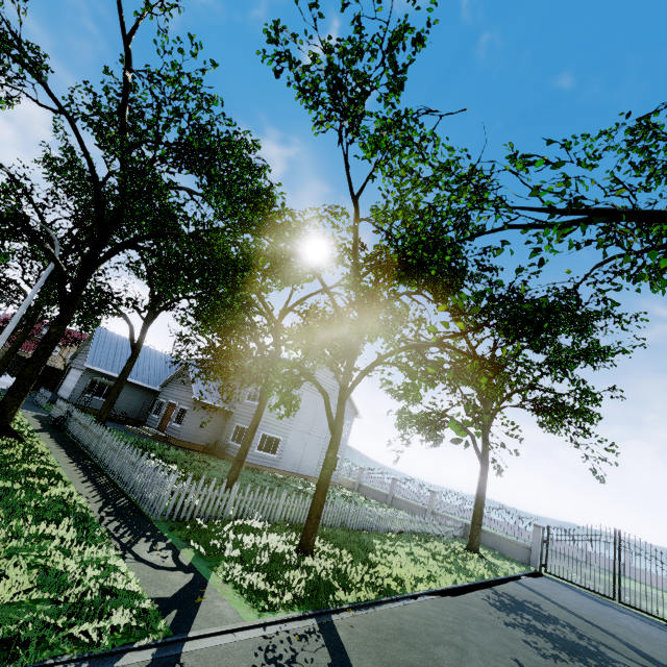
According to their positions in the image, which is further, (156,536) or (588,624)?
(588,624)

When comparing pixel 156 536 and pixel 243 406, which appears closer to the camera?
pixel 156 536

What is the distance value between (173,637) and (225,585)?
1.95 m

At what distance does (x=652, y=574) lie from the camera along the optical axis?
1335 inches

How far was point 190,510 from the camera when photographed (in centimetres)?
885

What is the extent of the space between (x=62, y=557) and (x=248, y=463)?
57.9 feet

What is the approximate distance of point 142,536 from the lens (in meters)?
7.11

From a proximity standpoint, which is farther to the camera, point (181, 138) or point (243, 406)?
point (243, 406)

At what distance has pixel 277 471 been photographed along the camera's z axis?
23828 mm

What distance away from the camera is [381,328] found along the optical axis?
826 centimetres

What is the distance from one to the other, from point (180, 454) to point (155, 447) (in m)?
1.43

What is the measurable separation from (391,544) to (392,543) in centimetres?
58

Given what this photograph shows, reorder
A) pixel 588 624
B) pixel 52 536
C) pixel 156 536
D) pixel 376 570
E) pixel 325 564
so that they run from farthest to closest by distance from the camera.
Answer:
pixel 588 624 → pixel 376 570 → pixel 325 564 → pixel 156 536 → pixel 52 536

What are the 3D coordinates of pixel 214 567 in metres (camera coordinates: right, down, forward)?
(-2.42, 4.74, 6.76)

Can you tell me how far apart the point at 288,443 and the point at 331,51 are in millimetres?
23021

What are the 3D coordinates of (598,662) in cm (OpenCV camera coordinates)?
(660, 818, 830)

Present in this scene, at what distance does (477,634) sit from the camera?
25.3ft

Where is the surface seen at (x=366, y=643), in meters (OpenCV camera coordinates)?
(0.57, 5.37, 5.78)

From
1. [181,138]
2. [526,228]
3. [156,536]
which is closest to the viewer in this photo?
[526,228]

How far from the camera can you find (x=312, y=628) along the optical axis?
5730 millimetres

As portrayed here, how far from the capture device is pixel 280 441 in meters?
24.0

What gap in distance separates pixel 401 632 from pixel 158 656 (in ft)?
15.7

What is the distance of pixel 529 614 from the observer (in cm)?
1054
